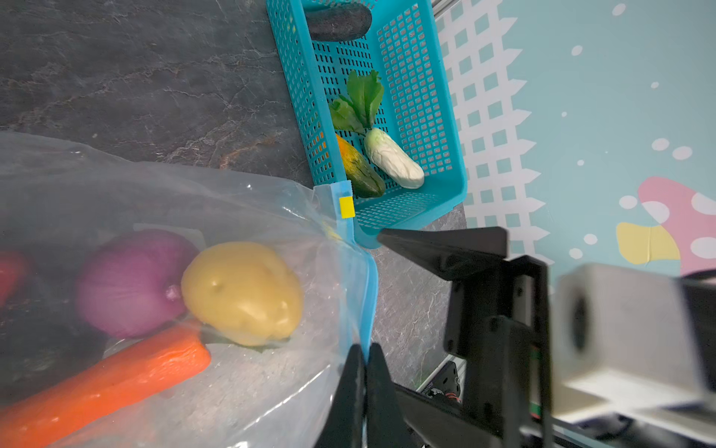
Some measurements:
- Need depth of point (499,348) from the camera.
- 0.133 m
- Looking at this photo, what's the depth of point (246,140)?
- 0.297 m
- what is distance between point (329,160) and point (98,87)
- 0.209 m
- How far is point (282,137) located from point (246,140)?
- 0.046 m
